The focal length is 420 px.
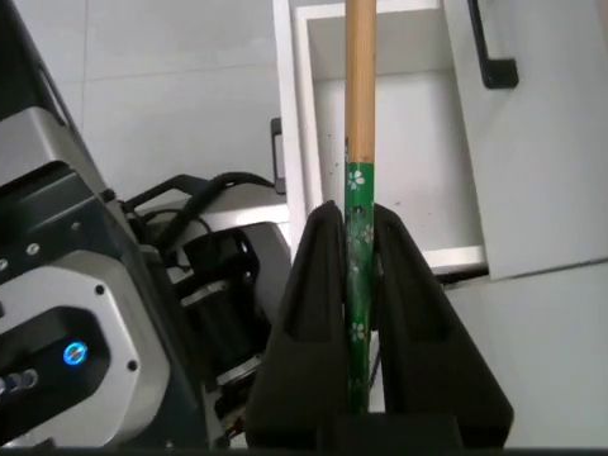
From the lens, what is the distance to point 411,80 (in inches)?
23.96

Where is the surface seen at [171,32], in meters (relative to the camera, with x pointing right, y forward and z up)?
(-0.367, 1.151, 0.541)

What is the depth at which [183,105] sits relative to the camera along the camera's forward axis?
110.0cm

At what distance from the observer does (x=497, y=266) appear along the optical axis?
0.365m

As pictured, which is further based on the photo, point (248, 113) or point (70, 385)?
point (248, 113)

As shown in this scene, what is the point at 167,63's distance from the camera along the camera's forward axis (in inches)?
44.60

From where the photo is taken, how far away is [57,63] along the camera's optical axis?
3.861 ft

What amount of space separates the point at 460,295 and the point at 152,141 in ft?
2.948

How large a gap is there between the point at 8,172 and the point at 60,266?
74 mm

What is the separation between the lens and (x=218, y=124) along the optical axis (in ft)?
3.528

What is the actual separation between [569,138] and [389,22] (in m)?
0.335

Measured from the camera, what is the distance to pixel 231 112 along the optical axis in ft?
3.537

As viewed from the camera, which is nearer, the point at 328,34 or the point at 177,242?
the point at 328,34

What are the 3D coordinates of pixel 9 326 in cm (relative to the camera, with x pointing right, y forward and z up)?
(-20.8, 29.9, -7.0)

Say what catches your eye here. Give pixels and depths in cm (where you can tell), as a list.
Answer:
- chopsticks (357, 114)
- drawer (414, 151): 59.1 cm

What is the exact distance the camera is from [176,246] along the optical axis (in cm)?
76.0

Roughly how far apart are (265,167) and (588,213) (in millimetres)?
857

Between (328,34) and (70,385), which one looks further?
(328,34)
